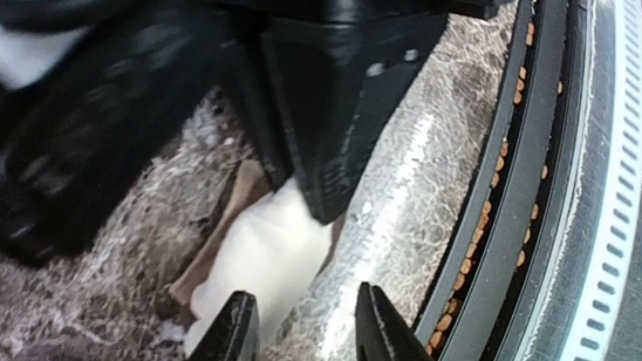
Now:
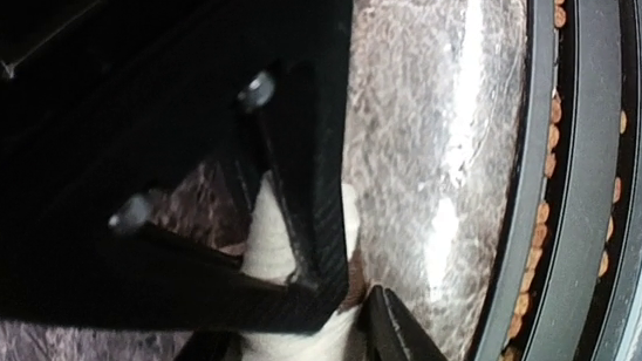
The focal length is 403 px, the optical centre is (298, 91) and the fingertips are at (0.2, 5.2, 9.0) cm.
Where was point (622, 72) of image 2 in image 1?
[549, 143]
